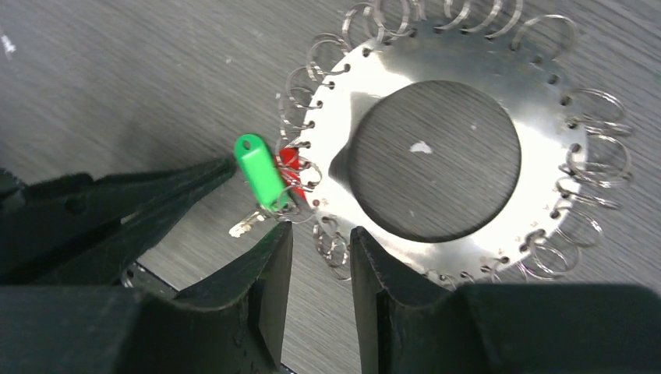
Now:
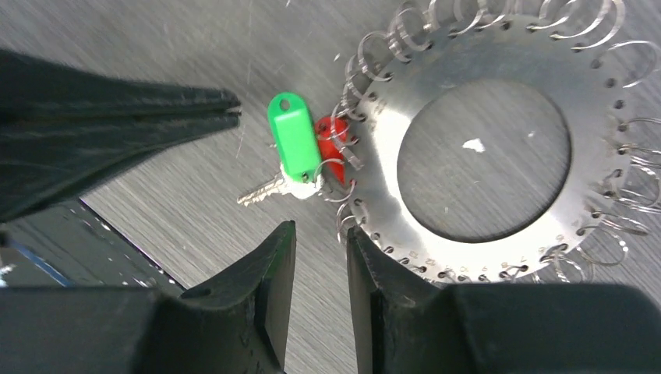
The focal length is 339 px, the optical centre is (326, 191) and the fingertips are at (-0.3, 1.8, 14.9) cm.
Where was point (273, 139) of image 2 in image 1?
[244, 176]
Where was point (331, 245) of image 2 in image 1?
[318, 262]
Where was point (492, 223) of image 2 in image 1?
[460, 219]
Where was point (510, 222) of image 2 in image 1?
[478, 215]
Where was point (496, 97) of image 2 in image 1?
[427, 98]
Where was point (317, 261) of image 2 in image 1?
[309, 277]
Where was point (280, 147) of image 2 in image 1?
[251, 182]
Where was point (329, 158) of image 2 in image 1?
[291, 184]
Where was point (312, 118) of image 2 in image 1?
[270, 151]
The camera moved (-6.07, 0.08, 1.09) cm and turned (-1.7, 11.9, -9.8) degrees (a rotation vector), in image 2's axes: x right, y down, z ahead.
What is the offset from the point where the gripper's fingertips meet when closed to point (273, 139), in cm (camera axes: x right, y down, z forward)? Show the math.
Match in image 1: (244, 176)
Lens distortion: small
Corrected for the turn = (244, 176) rotated by (1.7, -11.9, 9.8) degrees = (169, 143)
Parallax in x = 169 - 273 = -104 px
Pixels from centre = 169 - 326 = -157 px
Depth = (focal length * move right - pixels from centre * move ahead) / parallax = (339 * (-6.07) - (-157) * 1.09) / (-104) = (-2057.73 - (-171.13)) / (-104) = -1886.6 / (-104) = 18.1 cm
Right of the camera = (x - centre x) * depth / focal length = (273 - 326) * 18.1 / 339 = -2.8 cm
Down from the camera = (y - centre y) * depth / focal length = (139 - 191) * 18.1 / 339 = -2.8 cm
From the fingertips = (right, down, depth) - fingertips = (-2.8, -2.8, 18.1) - (-0.3, 1.8, 14.9) = (-2.5, -4.6, 3.2) cm
If I closed now, would that point be between the fingertips? no
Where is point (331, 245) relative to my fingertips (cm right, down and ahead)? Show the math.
Match in image 1: (318, 262)
Lens distortion: small
Corrected for the turn = (318, 262) rotated by (1.7, -11.9, 9.8) degrees = (235, 245)
Parallax in x = 235 - 331 = -96 px
Pixels from centre = 235 - 326 = -91 px
Depth = (focal length * move right - pixels from centre * move ahead) / parallax = (339 * (-6.07) - (-91) * 1.09) / (-96) = (-2057.73 - (-99.19)) / (-96) = -1958.54 / (-96) = 20.4 cm
Right of the camera = (x - centre x) * depth / focal length = (331 - 326) * 20.4 / 339 = 0.3 cm
Down from the camera = (y - centre y) * depth / focal length = (245 - 191) * 20.4 / 339 = 3.2 cm
From the fingertips = (right, down, depth) - fingertips = (0.3, 3.2, 20.4) - (-0.3, 1.8, 14.9) = (0.6, 1.4, 5.5) cm
If I closed now, would that point be between the fingertips? no
